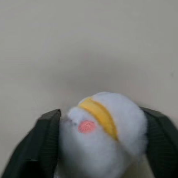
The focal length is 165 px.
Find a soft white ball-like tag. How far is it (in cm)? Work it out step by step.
Pixel: (103, 139)
Endpoints: (59, 143), (146, 143)
Apparent span = 146 - 59 = 87 px
Physical span ≈ 4.3 cm
Distance from the camera = focal length · physical span / apparent span = 165 · 4.3 / 87 = 8.2 cm
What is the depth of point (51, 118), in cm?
7.9
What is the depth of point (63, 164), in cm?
7.9
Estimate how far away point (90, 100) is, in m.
0.088
